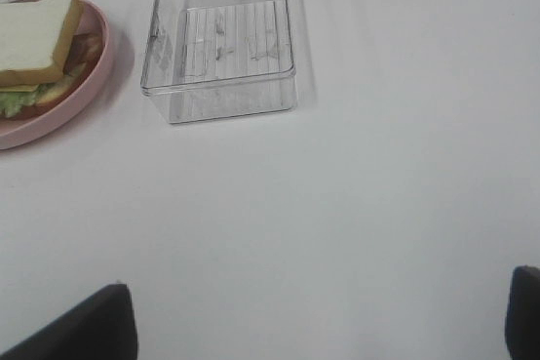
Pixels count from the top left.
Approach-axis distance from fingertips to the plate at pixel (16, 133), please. 12.3 in
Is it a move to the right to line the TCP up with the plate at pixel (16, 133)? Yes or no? no
